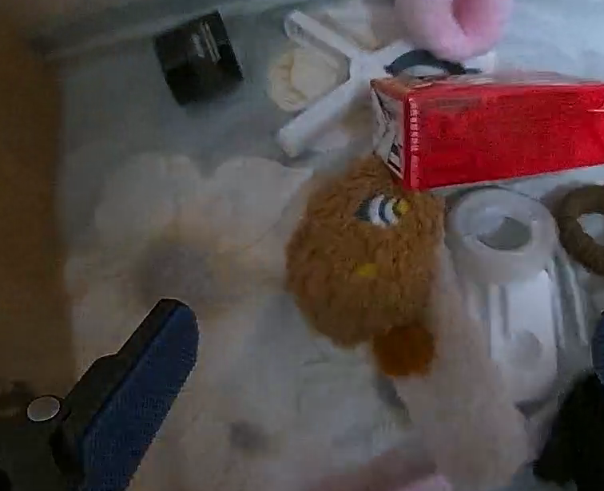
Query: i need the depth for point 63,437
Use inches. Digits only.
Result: 2.9
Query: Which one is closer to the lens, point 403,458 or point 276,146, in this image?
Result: point 403,458
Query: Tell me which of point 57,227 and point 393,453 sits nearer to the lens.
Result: point 393,453
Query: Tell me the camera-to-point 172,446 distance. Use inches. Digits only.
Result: 6.9
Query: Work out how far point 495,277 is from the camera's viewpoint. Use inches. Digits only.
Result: 6.4
